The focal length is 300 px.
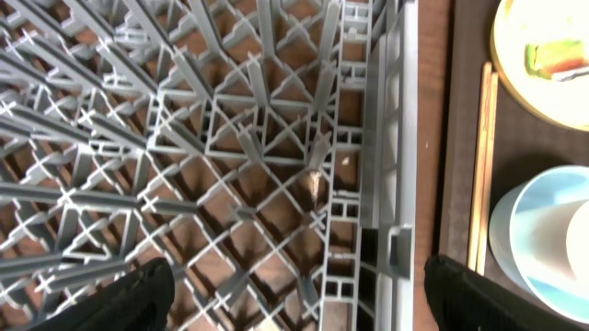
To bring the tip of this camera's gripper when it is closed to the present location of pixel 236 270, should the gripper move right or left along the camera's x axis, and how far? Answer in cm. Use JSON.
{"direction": "left", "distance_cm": 5.2}

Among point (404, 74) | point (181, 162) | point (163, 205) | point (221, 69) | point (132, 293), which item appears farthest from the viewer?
point (221, 69)

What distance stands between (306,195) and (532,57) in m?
0.270

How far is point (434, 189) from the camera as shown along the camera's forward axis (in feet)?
0.934

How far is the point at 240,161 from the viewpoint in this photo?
282mm

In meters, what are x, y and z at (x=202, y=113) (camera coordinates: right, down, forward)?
(-0.089, -0.050, 0.281)

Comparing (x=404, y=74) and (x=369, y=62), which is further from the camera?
(x=369, y=62)

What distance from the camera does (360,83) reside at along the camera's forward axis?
290 millimetres

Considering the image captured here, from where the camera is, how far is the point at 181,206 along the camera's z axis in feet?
0.828

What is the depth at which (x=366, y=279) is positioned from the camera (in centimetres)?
26.1

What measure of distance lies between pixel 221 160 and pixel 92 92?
0.455ft

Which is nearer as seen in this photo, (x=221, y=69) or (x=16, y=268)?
(x=16, y=268)

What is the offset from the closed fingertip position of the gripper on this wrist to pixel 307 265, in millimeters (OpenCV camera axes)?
(11, 56, 176)

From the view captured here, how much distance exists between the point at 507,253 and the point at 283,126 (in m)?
0.215

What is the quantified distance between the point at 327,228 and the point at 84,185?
0.723 ft

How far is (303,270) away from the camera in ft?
0.885

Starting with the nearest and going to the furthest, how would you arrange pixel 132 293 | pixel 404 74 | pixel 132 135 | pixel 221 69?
pixel 132 293
pixel 404 74
pixel 132 135
pixel 221 69

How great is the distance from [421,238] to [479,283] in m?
0.216

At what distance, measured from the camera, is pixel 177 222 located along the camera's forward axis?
271 millimetres

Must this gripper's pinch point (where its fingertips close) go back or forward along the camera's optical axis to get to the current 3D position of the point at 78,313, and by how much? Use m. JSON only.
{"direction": "back", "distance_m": 0.029}

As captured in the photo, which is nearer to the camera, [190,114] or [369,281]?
[369,281]

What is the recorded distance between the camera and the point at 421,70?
30.9cm

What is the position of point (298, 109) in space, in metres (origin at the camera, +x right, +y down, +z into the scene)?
(0.002, -0.054, 0.289)

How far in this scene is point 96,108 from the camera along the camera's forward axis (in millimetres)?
281

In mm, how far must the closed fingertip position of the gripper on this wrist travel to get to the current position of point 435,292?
47

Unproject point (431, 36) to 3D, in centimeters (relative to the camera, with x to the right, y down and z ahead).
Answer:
(14.3, -13.9, 31.6)

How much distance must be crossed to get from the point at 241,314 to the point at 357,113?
0.216m
